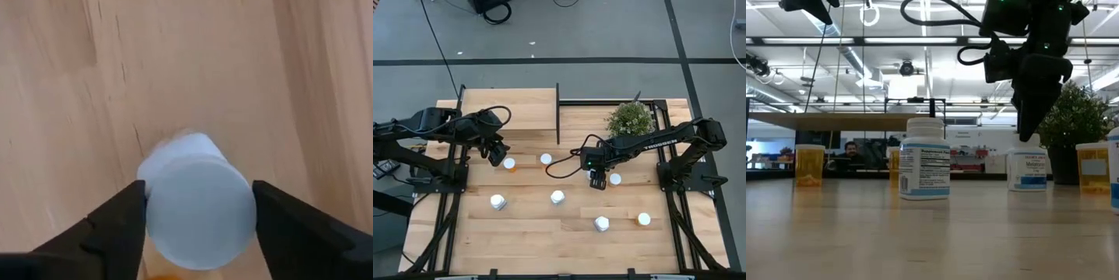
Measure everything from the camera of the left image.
Depth of the white-capped orange bottle seen at (199,213) from the viewer? Answer in a sentence.
Seen from the camera, the white-capped orange bottle seen at (199,213) lies at a depth of 9.9 centimetres.
Depth of the spot at pixel (233,262) from the viewer? Answer in a sentence.
Seen from the camera, the spot at pixel (233,262) lies at a depth of 19.0 centimetres.
Depth of the spot at pixel (83,229) from the viewer? Answer in a sentence.
Seen from the camera, the spot at pixel (83,229) lies at a depth of 6.7 centimetres.
Depth of the spot at pixel (264,114) from the viewer? Answer in a sentence.
Seen from the camera, the spot at pixel (264,114) lies at a depth of 18.3 centimetres.
Depth of the spot at pixel (64,129) from the viewer? Answer in a sentence.
Seen from the camera, the spot at pixel (64,129) lies at a depth of 17.5 centimetres.
Depth of the spot at pixel (74,81) from the viewer? Answer in a sentence.
Seen from the camera, the spot at pixel (74,81) lies at a depth of 17.3 centimetres.
